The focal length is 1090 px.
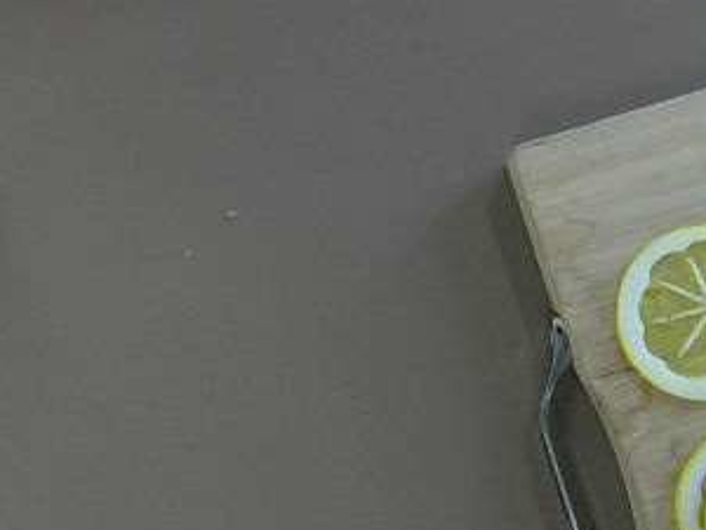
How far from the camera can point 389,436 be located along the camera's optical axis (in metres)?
0.395

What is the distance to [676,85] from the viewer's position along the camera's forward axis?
40.6 centimetres

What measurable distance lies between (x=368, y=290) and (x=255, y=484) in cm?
8.1

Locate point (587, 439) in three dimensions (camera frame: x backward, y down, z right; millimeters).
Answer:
(-394, 61, 81)

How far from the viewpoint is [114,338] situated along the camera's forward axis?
1.303 ft

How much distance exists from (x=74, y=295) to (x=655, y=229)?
0.207 metres

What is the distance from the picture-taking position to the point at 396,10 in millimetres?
407

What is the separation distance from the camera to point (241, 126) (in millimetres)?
404

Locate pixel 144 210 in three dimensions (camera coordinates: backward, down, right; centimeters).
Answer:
(-40.1, -2.0, -7.7)

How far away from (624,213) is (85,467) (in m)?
0.211

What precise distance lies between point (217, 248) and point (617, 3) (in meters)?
0.169

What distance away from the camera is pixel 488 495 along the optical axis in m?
0.393

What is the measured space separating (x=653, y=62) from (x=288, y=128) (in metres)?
0.133

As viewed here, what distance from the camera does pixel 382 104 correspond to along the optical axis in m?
0.404

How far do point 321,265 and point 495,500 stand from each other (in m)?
0.103

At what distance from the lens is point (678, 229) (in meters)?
0.386

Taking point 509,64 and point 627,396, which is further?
point 509,64

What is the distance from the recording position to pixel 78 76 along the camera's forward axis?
1.329 feet

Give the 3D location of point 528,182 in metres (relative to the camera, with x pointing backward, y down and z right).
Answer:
(-0.387, -0.028, 0.060)
